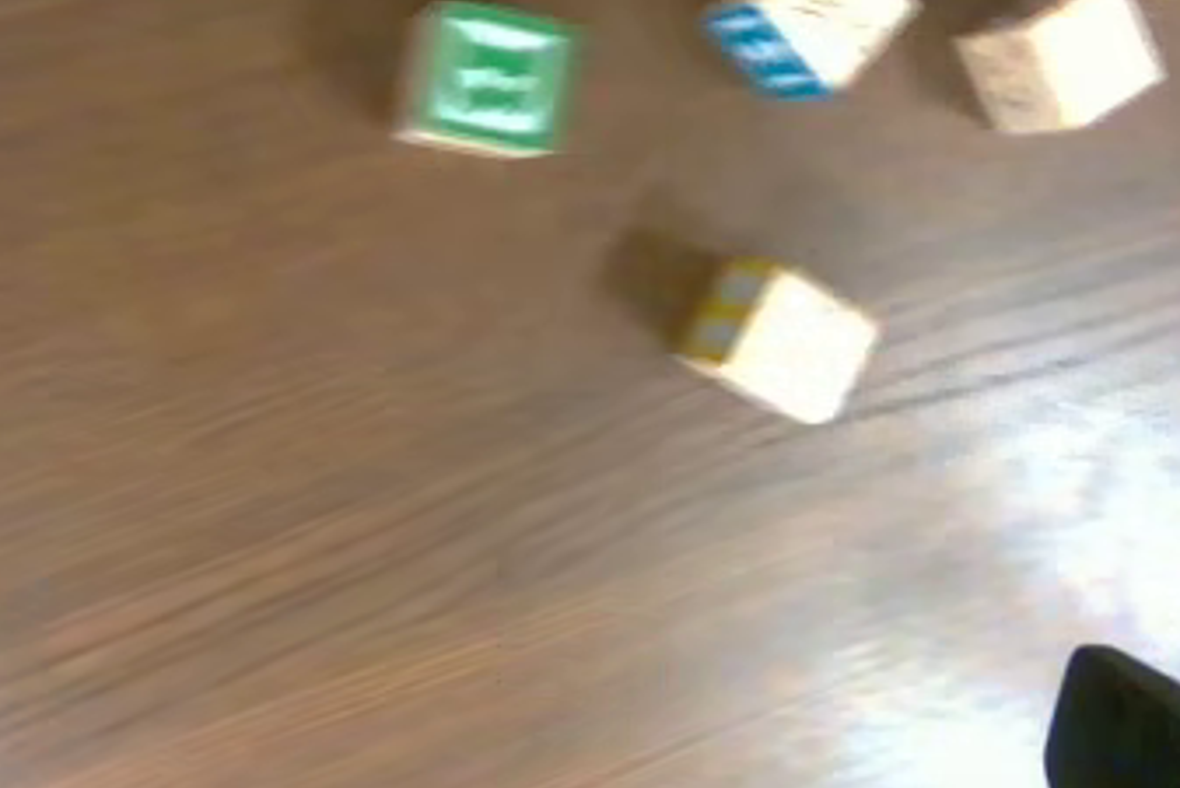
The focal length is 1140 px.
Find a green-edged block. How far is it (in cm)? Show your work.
Pixel: (491, 54)
Edges: (406, 64), (564, 94)
Size in pixels = √((564 − 406)² + (94 − 64)²) = 161 px
True size ≈ 3.6 cm
Distance from the camera = focal length × true size ÷ size in pixels = 1140 × 3.6 ÷ 161 = 25.5 cm
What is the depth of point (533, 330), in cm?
29.4
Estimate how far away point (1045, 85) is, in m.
0.294
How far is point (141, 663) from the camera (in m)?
0.278
